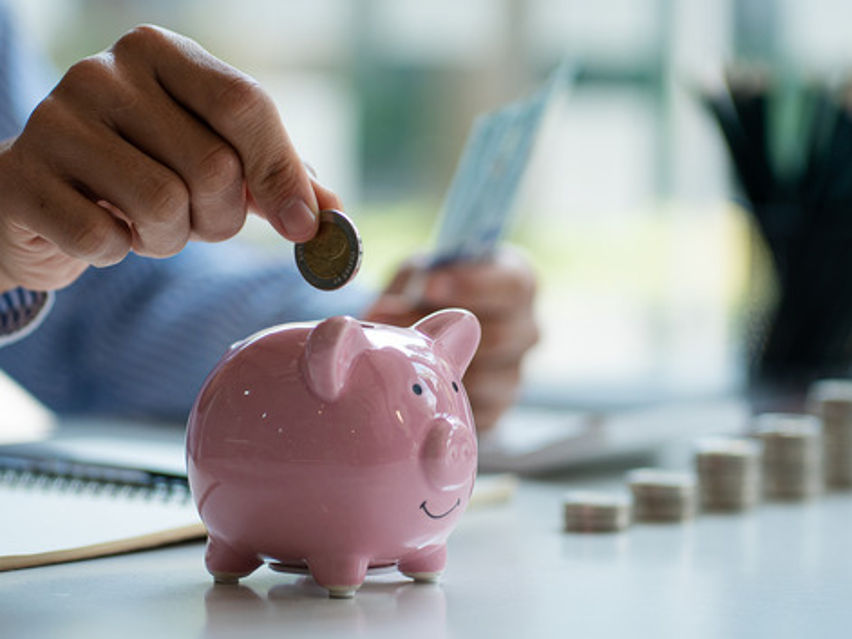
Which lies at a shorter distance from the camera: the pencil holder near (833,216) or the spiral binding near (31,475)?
The spiral binding
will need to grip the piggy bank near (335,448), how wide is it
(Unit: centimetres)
10.0 centimetres
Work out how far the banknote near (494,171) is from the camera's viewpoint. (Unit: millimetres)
894 millimetres
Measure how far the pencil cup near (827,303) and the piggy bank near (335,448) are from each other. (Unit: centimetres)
52.5 centimetres
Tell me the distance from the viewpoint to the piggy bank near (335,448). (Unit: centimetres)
67.0 centimetres
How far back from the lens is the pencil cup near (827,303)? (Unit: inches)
45.2 inches
